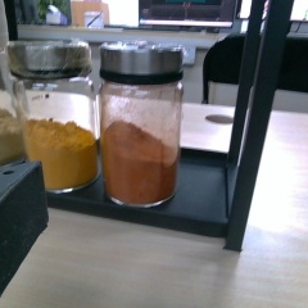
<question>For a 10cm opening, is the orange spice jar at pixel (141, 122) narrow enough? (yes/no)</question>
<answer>yes</answer>
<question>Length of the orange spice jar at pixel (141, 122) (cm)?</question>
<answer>13.9cm</answer>
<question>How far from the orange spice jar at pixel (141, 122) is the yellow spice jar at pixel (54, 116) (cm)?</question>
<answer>7.9cm</answer>
